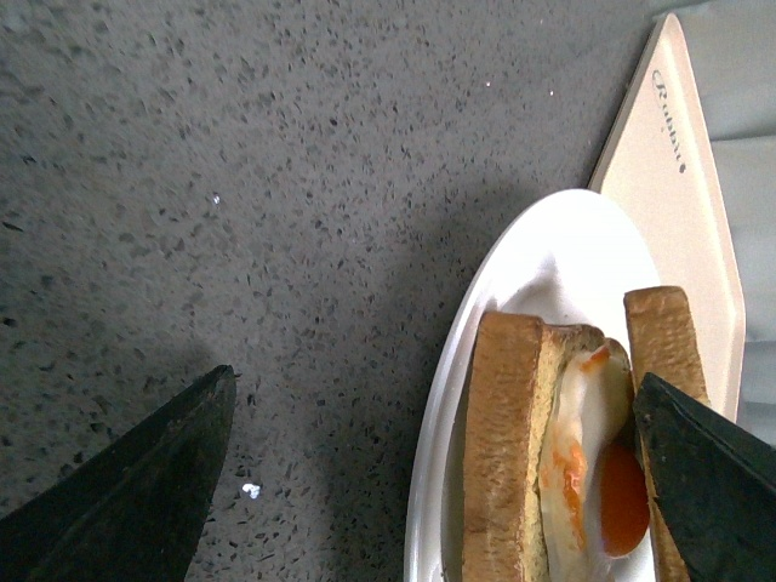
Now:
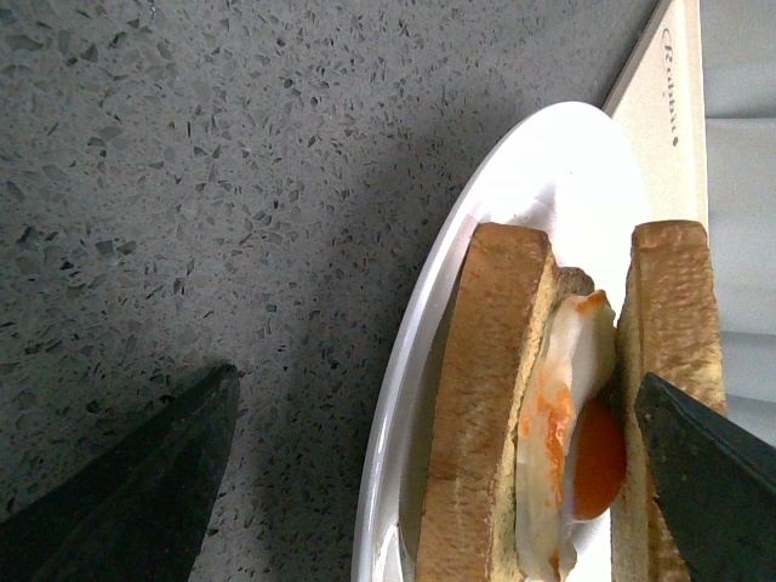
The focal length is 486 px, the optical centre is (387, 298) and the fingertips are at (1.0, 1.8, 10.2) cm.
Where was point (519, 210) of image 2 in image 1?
[522, 283]
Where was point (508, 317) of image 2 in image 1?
[515, 391]
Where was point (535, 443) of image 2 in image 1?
[554, 494]
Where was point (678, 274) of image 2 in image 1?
[664, 336]
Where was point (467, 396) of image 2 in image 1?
[489, 459]
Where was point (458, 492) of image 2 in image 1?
[490, 543]
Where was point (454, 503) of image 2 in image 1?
[487, 553]
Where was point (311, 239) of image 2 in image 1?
[347, 341]
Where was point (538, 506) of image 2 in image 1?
[564, 549]
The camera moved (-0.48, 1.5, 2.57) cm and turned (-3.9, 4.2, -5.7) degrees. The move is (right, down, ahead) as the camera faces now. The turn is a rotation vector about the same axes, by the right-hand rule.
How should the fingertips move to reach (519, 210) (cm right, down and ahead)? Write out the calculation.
In image 1: (522, 283)
Lens distortion: small
Without the rotation = (522, 283) rotated by (3.9, -4.2, 5.7) degrees = (487, 262)
Disparity in y = 262 - 210 = 52 px
Pixels from centre = 262 - 298 = -36 px
Depth = (focal length * move down - pixels from centre * move ahead) / disparity = (486 * 1.5 - (-36) * 2.57) / 52 = (729 - (-92.52)) / 52 = 821.52 / 52 = 15.8 cm
Right of the camera = (x - centre x) * depth / focal length = (519 - 387) * 15.8 / 486 = 4.3 cm
Down from the camera = (y - centre y) * depth / focal length = (210 - 298) * 15.8 / 486 = -2.9 cm
From the fingertips = (right, down, depth) - fingertips = (4.3, -2.9, 15.8) - (1.0, 1.8, 10.2) = (3.3, -4.7, 5.6) cm
Would the fingertips close on that exact spot? no
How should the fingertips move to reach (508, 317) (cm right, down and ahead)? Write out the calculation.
In image 1: (515, 391)
Lens distortion: small
Without the rotation = (515, 391) rotated by (3.9, -4.2, 5.7) degrees = (468, 366)
Disparity in y = 366 - 317 = 49 px
Pixels from centre = 366 - 298 = 68 px
Depth = (focal length * move down - pixels from centre * move ahead) / disparity = (486 * 1.5 - 68 * 2.57) / 49 = (729 - 174.76) / 49 = 554.24 / 49 = 11.3 cm
Right of the camera = (x - centre x) * depth / focal length = (508 - 387) * 11.3 / 486 = 2.8 cm
Down from the camera = (y - centre y) * depth / focal length = (317 - 298) * 11.3 / 486 = 0.4 cm
From the fingertips = (right, down, depth) - fingertips = (2.8, 0.4, 11.3) - (1.0, 1.8, 10.2) = (1.8, -1.4, 1.1) cm
Would the fingertips close on that exact spot? no
